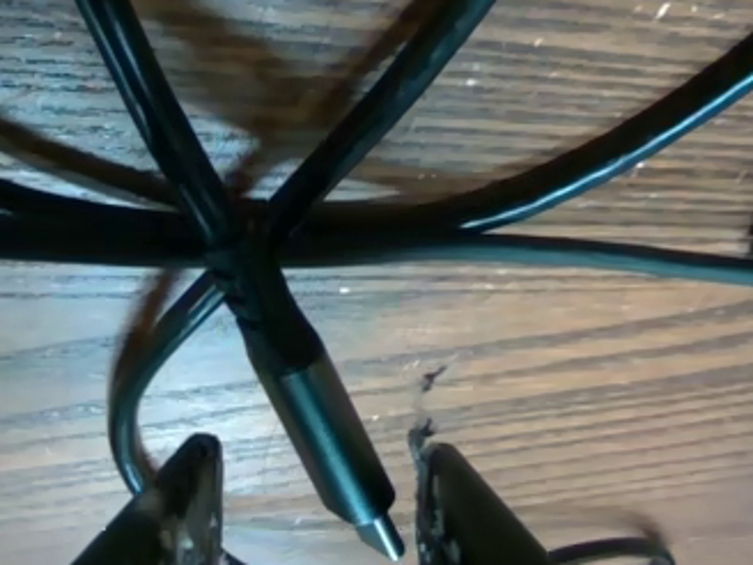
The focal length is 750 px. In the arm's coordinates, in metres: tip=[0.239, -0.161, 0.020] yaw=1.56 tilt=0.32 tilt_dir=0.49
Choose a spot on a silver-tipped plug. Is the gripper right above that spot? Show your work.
Silver-tipped plug: pixel (331, 439)
Where the gripper would land: (307, 392)
Offset right in the image ≈ 0.002 m
Offset up in the image ≈ -0.007 m
Image right, in the arm's axes = (cos(yaw), sin(yaw)) = (cos(1.56), sin(1.56)) = (0.011, 1.000)
Image up, in the arm's axes = (-sin(yaw), cos(yaw)) = (-1.000, 0.011)
Move = offset right × image right + offset up × image up = 0.002 × (0.011, 1.000) + (-0.007) × (-1.000, 0.011) = (0.007, 0.002) m
Goal = tip + move = (0.239, -0.161) + (0.007, 0.002) = (0.246, -0.159) m
Length of the move = √(0.007² + 0.002²) = 0.007 m
Lined up (within 0.02 m)? 0.007 < 0.02, so yes
